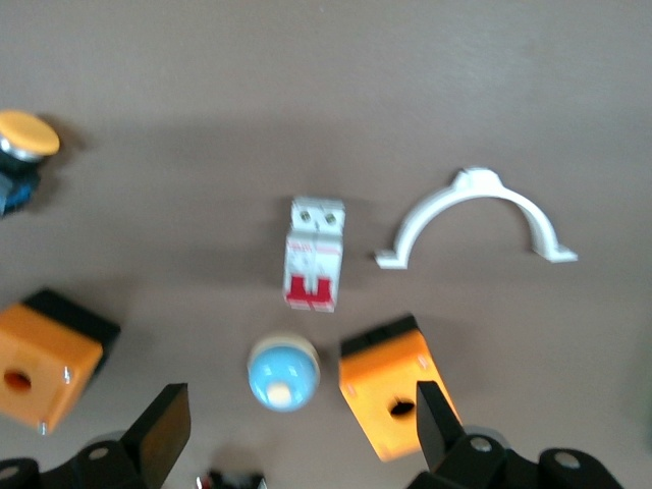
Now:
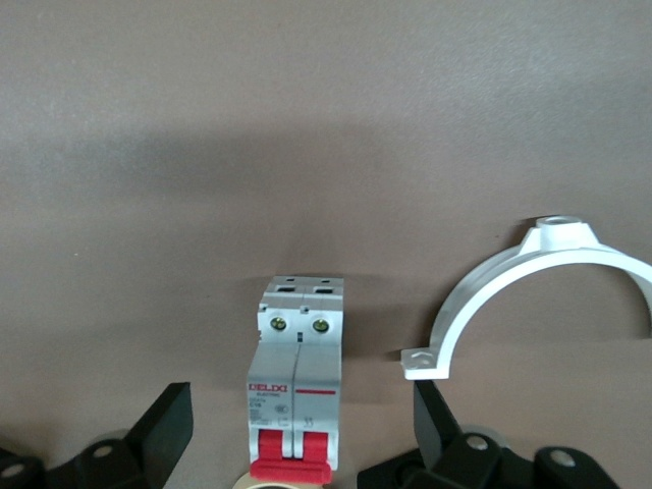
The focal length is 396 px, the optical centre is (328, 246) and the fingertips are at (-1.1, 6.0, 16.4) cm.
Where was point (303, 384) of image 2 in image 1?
[320, 244]
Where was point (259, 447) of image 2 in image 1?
[291, 287]
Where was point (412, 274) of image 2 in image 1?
[385, 200]
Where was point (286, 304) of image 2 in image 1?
[310, 204]
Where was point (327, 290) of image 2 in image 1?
[333, 203]
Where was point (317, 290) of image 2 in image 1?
[327, 203]
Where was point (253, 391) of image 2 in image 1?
[290, 248]
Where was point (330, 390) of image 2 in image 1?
[336, 250]
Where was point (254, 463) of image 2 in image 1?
[287, 297]
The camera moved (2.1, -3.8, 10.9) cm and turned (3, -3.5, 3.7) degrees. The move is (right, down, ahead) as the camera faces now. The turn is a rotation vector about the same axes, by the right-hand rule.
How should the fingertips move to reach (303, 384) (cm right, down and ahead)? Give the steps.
Same point in image 1: (320, 244)
Lens distortion: small
With the camera's turn undone = (320, 244) rotated by (-3, 3.5, -3.7) degrees = (345, 264)
Shift in y = 264 - 384 = -120 px
Pixels from centre = 264 - 246 = 18 px
Depth = (focal length × move down - pixels from centre × move ahead) / shift = (396 × (-3.8) - 18 × 10.9) / (-120) = (-1504.8 - 196.2) / (-120) = -1701 / (-120) = 14.2 cm
Right of the camera = (x - centre x) × depth / focal length = (303 - 328) × 14.2 / 396 = -0.9 cm
Down from the camera = (y - centre y) × depth / focal length = (384 - 246) × 14.2 / 396 = 4.9 cm
From the fingertips = (right, down, depth) - fingertips = (-0.9, 4.9, 14.2) - (-1.1, 6.0, 16.4) = (0.2, -1.1, -2.2) cm
Between the fingers? maybe
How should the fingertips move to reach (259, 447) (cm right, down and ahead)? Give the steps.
Same point in image 1: (291, 287)
Lens distortion: small
With the camera's turn undone = (291, 287) rotated by (-3, 3.5, -3.7) degrees = (319, 309)
Shift in y = 309 - 447 = -138 px
Pixels from centre = 309 - 246 = 63 px
Depth = (focal length × move down - pixels from centre × move ahead) / shift = (396 × (-3.8) - 63 × 10.9) / (-138) = (-1504.8 - 686.7) / (-138) = -2191.5 / (-138) = 15.9 cm
Right of the camera = (x - centre x) × depth / focal length = (259 - 328) × 15.9 / 396 = -2.8 cm
Down from the camera = (y - centre y) × depth / focal length = (447 - 246) × 15.9 / 396 = 8.1 cm
From the fingertips = (right, down, depth) - fingertips = (-2.8, 8.1, 15.9) - (-1.1, 6.0, 16.4) = (-1.7, 2.1, -0.5) cm
Between the fingers? no
